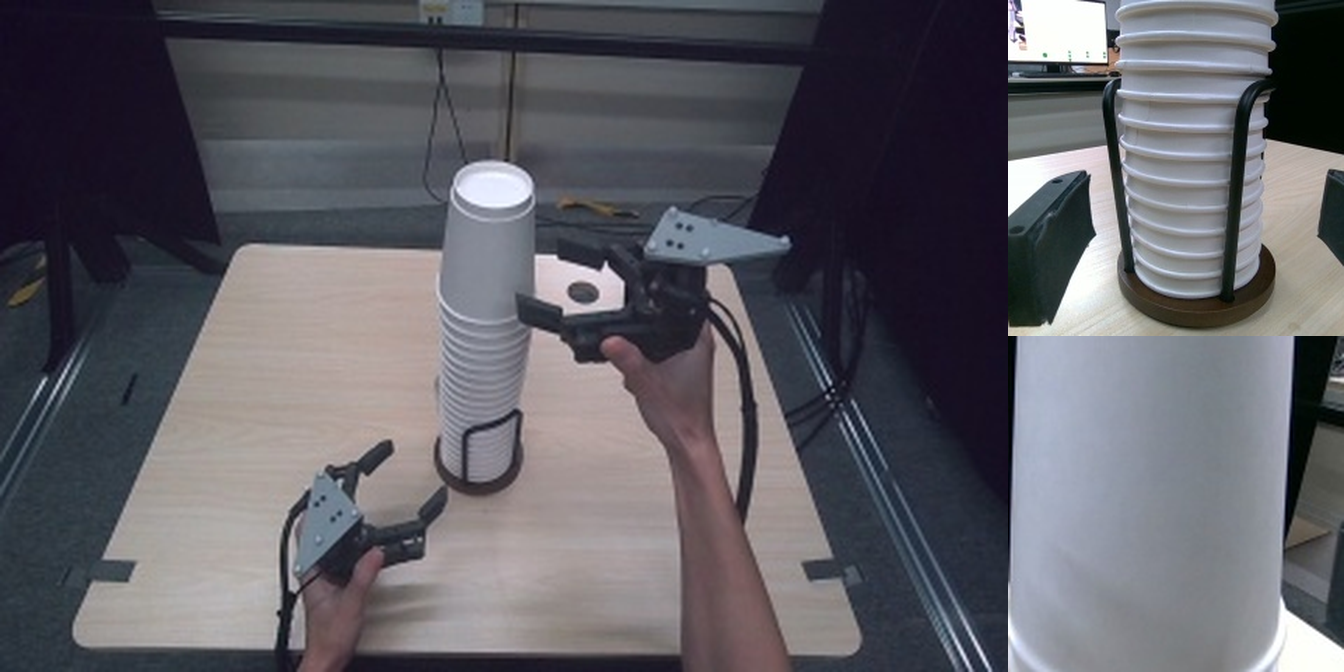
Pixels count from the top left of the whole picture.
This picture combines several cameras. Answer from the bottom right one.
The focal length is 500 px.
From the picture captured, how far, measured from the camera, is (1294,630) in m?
0.61

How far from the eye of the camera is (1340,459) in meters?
1.72

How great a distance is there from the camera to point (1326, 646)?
58.4cm

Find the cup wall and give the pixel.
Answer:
(1152, 473)

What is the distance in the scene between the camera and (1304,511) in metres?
1.88

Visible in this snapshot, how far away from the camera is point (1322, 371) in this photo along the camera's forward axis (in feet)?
4.38
